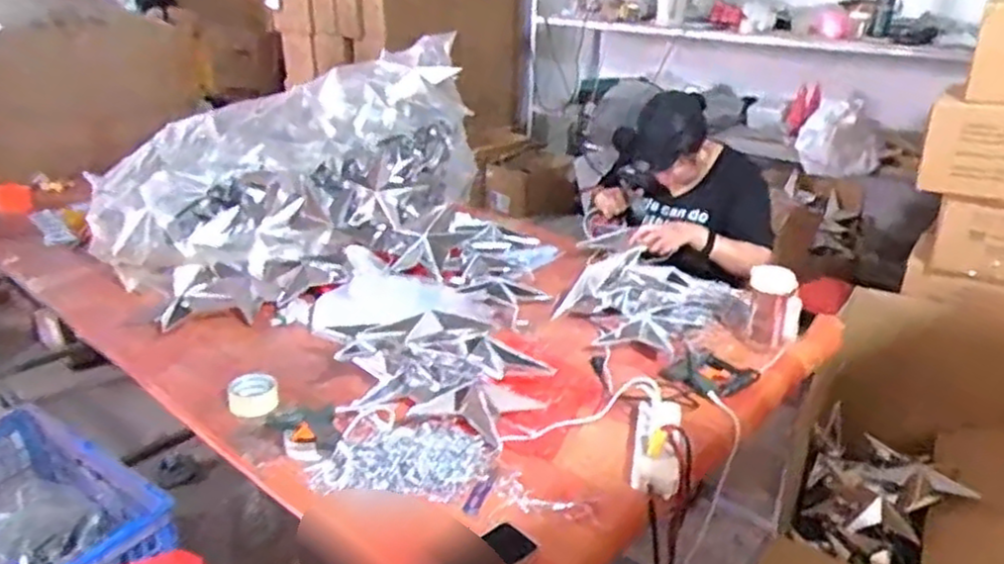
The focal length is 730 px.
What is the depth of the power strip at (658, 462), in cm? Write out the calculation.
Endpoints: (669, 401), (662, 498)
Actual size: about 15.6 cm
Apparent size = sqrt((669 - 662)^2 + (498 - 401)^2) = 97 px
Distance from the camera = focal length * actual size / apparent size = 730 * 15.6 / 97 = 117.4 cm
